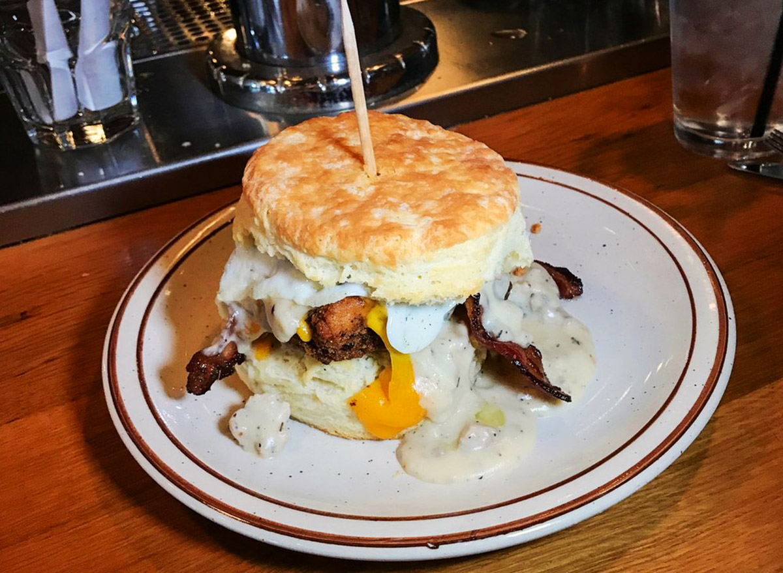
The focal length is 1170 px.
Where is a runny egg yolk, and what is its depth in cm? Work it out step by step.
Position in the image: (387, 389)
Opposite edges: (381, 304), (389, 437)
Size in the image = √((389 - 381)² + (437 - 304)²) = 133 px
True size ≈ 5.1 cm
Depth = focal length · true size / size in the image = 1170 · 5.1 / 133 = 44.9 cm
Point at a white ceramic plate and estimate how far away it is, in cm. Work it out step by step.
Position in the image: (361, 478)
Opposite edges: (126, 445), (733, 347)
Size in the image = √((733 - 126)² + (445 - 347)²) = 615 px
True size ≈ 23.1 cm
Depth = focal length · true size / size in the image = 1170 · 23.1 / 615 = 43.9 cm
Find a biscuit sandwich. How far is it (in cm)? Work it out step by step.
Position in the image: (375, 278)
Opposite edges: (187, 384), (519, 199)
Size in the image = √((519 - 187)² + (384 - 199)²) = 380 px
True size ≈ 14.5 cm
Depth = focal length · true size / size in the image = 1170 · 14.5 / 380 = 44.6 cm
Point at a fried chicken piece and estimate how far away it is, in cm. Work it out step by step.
Position in the image: (340, 331)
Opposite edges: (299, 345), (365, 322)
Size in the image = √((365 - 299)² + (345 - 322)²) = 70 px
True size ≈ 2.6 cm
Depth = focal length · true size / size in the image = 1170 · 2.6 / 70 = 43.5 cm
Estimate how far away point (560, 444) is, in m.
0.435
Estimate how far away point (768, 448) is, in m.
0.440
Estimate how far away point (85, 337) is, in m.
0.527
